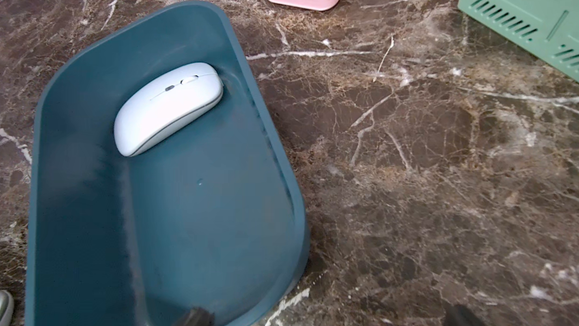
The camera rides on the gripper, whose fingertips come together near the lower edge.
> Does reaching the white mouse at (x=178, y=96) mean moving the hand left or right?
left
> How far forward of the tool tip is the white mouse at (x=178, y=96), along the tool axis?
Around 18.5 cm forward.
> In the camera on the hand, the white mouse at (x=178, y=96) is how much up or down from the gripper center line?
3.1 cm up.
